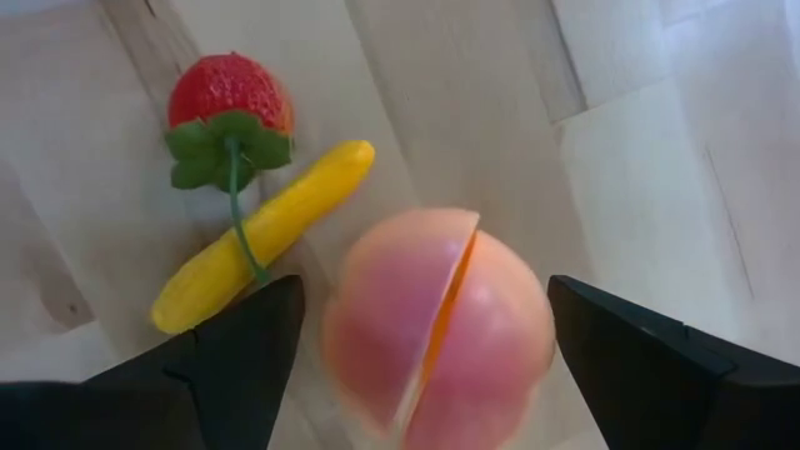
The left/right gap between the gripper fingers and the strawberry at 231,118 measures 1.8 inches left.
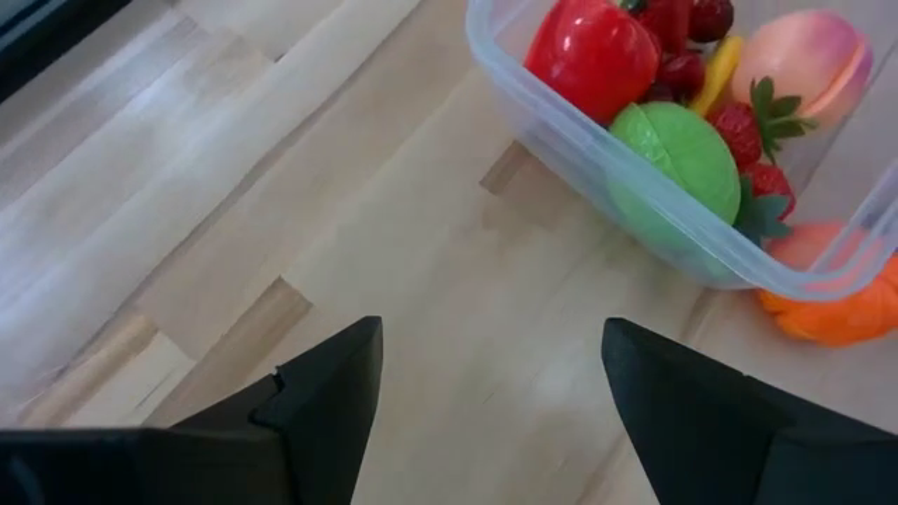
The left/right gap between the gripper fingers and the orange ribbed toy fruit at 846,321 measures 5.6 inches right.
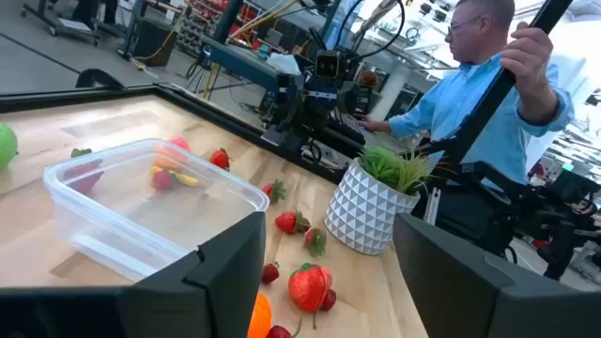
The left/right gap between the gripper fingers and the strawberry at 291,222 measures 1.1 inches left.
